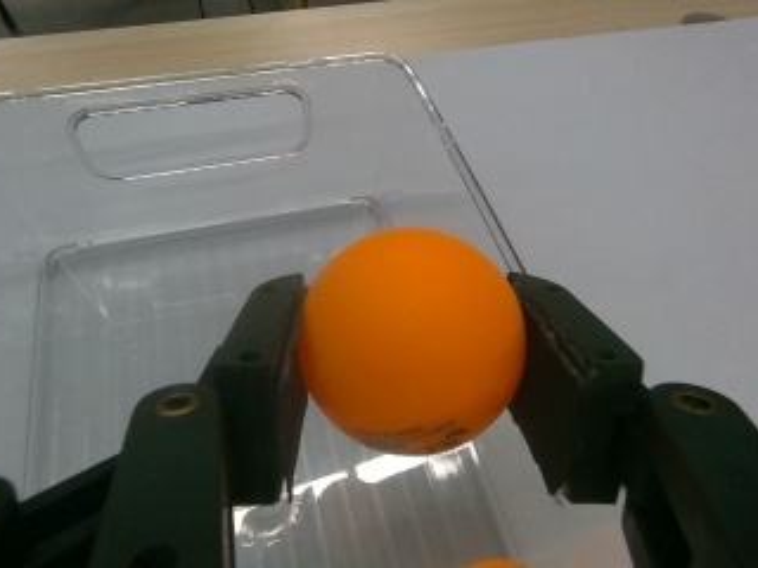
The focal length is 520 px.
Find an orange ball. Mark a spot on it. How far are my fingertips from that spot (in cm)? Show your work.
Where the fingertips would meet: pixel (399, 318), depth: about 11.4 cm
Orange ball: pixel (413, 334), depth: about 6.7 cm
Ahead = object depth - fingertip depth = 6.7 - 11.4 = -4.7 cm
Right of the fingertips: about -0.2 cm
Down from the fingertips: about -0.1 cm
Distance = sqrt(ahead^2 + right^2 + down^2) = sqrt((-4.7)^2 + (-0.2)^2 + (-0.1)^2) = 4.7 cm
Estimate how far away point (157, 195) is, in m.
0.245
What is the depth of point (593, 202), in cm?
25.9
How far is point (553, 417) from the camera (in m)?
0.072
